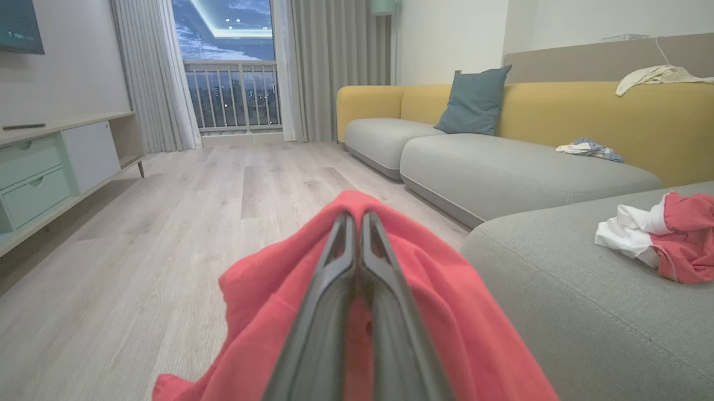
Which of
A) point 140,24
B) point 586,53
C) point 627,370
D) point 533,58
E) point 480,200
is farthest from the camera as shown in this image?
point 140,24

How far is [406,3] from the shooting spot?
3.31 meters

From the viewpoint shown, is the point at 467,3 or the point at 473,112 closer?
the point at 473,112

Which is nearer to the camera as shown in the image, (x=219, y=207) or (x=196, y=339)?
(x=196, y=339)

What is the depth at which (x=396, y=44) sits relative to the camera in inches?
145.60

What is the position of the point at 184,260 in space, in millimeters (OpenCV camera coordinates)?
(-676, 235, 1182)

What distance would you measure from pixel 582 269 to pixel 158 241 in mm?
1515

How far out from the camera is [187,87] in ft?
10.45

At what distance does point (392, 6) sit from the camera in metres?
3.35

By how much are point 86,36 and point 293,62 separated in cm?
187.0

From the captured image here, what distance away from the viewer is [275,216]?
5.180 feet

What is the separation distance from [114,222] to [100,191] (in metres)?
0.68

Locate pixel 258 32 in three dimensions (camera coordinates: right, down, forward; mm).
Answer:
(-1173, -1995, 3408)

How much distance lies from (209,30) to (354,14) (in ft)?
5.53

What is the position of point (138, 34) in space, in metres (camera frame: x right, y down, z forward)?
(-2.150, -1.629, 2.796)

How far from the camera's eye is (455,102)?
2000 mm

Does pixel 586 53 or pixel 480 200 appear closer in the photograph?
pixel 480 200

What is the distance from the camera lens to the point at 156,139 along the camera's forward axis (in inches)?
123.94

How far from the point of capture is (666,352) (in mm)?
329

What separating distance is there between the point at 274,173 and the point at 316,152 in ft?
2.64

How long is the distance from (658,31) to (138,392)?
261.7cm

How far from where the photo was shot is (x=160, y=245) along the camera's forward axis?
1.29 metres

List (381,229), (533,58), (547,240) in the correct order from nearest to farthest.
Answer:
(381,229)
(547,240)
(533,58)
